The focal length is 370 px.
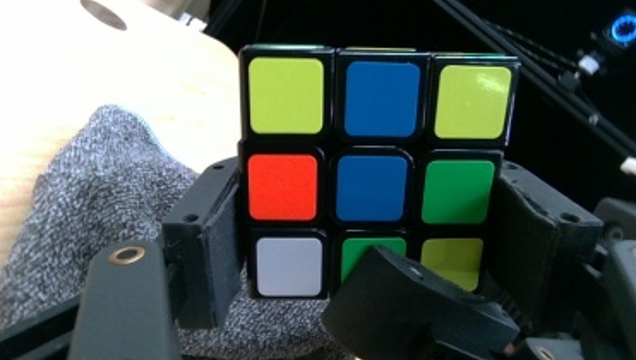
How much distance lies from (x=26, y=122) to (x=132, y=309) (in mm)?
228

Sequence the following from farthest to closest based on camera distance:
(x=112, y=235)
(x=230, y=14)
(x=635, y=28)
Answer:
1. (x=230, y=14)
2. (x=635, y=28)
3. (x=112, y=235)

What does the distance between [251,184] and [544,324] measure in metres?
0.068

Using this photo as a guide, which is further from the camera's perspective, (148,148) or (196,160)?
(196,160)

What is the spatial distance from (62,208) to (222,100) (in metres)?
0.331

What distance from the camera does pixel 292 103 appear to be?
0.082m

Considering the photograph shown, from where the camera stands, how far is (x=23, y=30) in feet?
0.930

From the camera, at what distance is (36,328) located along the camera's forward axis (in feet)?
0.201

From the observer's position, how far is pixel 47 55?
28.2 centimetres

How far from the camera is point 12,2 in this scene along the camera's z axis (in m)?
0.300

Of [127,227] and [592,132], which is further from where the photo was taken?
[592,132]

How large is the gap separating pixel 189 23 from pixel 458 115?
77.02 inches

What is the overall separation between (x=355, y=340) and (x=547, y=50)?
1177mm

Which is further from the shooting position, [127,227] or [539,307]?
[127,227]

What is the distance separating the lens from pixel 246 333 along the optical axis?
0.515 feet

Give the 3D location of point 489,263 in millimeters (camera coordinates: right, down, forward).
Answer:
(42, 21, 91)

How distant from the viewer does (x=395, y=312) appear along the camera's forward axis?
3.63 inches

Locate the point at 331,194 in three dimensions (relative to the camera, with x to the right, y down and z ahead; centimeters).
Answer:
(0.3, 0.3, 8.7)

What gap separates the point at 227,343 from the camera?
5.98 inches

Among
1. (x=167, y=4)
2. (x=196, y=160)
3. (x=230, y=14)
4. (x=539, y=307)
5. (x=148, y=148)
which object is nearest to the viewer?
(x=539, y=307)

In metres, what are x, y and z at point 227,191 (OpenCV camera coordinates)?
(-0.022, 0.003, 0.089)

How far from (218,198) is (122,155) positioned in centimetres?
12.5

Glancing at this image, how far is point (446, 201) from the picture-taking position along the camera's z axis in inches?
3.41
